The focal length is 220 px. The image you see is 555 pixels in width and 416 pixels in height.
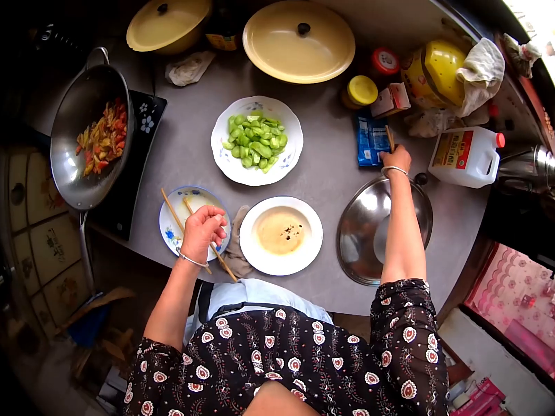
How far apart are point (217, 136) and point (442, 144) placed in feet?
1.99

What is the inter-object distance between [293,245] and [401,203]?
0.28 meters

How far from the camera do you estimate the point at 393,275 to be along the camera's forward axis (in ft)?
0.99

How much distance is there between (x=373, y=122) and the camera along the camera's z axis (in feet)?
1.57

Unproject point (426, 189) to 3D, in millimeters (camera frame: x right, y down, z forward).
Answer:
(443, -55, 528)

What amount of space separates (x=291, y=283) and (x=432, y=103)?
0.56 meters

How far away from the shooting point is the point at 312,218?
500mm

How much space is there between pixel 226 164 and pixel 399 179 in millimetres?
366

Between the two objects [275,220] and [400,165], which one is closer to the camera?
[400,165]

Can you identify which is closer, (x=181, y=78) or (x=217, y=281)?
(x=181, y=78)

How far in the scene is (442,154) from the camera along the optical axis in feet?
1.49

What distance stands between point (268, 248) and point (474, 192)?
2.530 feet

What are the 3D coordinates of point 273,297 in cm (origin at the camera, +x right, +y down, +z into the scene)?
(-1.1, 17.9, 40.3)

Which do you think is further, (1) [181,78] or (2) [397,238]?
(1) [181,78]

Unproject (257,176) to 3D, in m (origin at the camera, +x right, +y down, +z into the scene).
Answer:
(-0.044, -0.069, 0.466)

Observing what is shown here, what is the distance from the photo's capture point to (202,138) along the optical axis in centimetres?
47.6

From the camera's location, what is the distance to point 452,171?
0.41 m

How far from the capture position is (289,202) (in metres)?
0.50

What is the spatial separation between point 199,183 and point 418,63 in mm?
555

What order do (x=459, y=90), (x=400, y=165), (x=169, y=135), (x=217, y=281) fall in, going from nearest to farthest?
(x=459, y=90)
(x=400, y=165)
(x=169, y=135)
(x=217, y=281)

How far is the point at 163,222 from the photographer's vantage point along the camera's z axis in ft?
1.57

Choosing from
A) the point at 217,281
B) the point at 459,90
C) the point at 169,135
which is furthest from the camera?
the point at 217,281

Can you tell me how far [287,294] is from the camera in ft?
1.41
